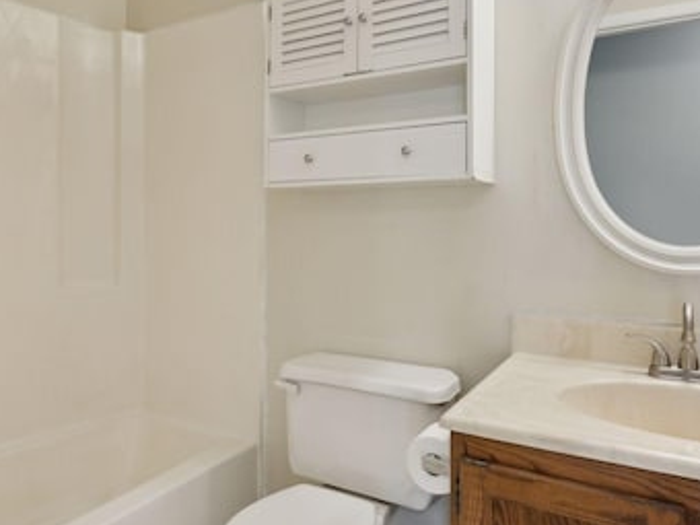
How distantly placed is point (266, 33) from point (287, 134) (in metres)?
0.34

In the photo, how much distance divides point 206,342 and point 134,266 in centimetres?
48

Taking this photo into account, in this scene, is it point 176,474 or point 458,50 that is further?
point 176,474

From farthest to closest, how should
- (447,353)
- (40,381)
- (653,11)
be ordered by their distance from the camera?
(40,381) > (447,353) > (653,11)

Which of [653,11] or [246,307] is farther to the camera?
[246,307]

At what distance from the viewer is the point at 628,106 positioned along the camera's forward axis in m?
1.45

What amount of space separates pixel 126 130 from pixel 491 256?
63.4 inches

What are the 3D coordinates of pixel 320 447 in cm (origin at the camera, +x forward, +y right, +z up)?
(174, -10, -55)

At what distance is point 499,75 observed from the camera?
1598 millimetres

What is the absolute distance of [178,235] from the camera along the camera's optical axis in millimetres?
2290

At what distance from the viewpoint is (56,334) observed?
2.15 m

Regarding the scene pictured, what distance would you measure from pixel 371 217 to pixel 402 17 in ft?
2.06

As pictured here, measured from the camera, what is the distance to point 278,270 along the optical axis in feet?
6.70

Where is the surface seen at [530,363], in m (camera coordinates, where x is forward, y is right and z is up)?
(1.50, 0.46, -0.25)

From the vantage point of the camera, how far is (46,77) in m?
2.04

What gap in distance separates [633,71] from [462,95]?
449mm

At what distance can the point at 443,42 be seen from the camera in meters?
1.49

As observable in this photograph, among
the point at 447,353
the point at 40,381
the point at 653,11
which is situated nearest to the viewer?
the point at 653,11

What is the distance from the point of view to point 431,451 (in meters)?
1.32

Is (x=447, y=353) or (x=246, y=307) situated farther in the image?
(x=246, y=307)

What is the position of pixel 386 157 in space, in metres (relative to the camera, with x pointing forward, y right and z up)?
(1.59, 0.10, 0.31)

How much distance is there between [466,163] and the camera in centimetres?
148

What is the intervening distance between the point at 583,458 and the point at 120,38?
2269 millimetres
